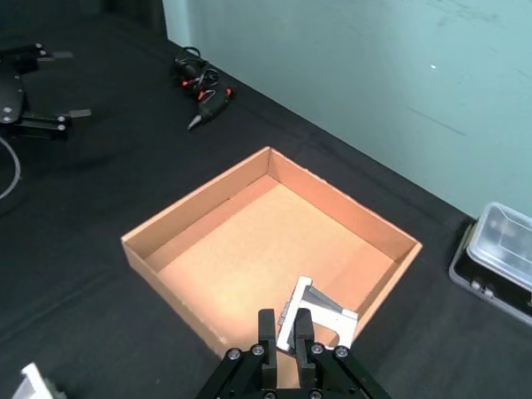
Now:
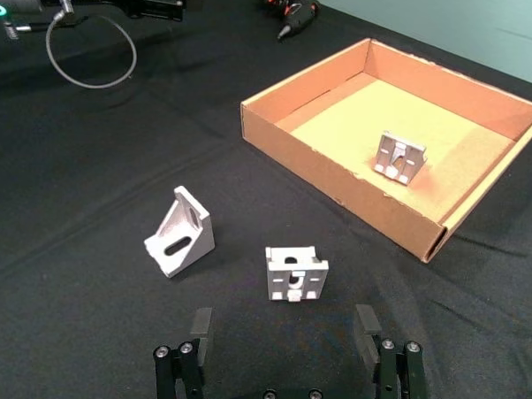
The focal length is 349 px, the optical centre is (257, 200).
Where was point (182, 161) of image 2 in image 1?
[59, 295]
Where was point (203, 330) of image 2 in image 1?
out of view
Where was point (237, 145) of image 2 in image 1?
[122, 273]
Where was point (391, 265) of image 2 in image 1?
out of view
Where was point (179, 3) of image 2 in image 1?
[61, 127]
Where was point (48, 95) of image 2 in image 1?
out of view
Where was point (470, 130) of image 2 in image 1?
[357, 249]
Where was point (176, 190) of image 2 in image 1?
[24, 370]
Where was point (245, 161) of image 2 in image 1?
[126, 294]
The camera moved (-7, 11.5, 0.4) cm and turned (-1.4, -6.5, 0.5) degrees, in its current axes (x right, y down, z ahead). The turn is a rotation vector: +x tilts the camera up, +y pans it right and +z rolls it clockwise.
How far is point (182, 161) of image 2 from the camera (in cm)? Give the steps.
Same point in image 1: (59, 295)
Lens distortion: small
Without the rotation = (59, 295) rotated by (1.4, 6.5, -0.5) degrees = (110, 282)
Disparity in y = 282 − 161 = 121 px
Pixels from centre = 282 − 200 = 82 px
Depth = (focal length × move down − pixels from centre × move ahead) ÷ disparity = (349 × 11.5 − 82 × 0.4) ÷ 121 = (4013.5 − 32.8) ÷ 121 = 3980.7 ÷ 121 = 32.9 cm
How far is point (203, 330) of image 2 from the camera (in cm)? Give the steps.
Same point in image 1: out of view, so can't triangulate
Depth by eye ≈ 14.4 cm
